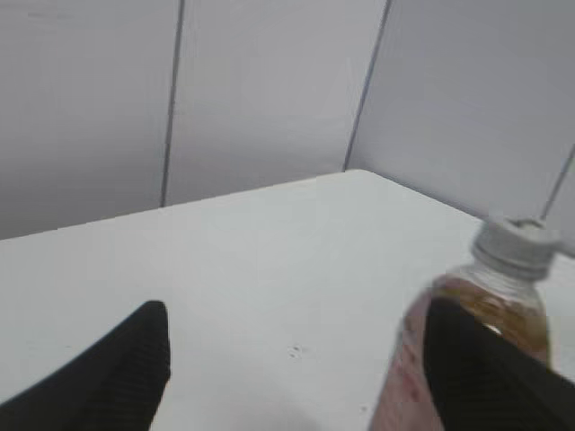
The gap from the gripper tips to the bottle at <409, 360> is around 9 cm.
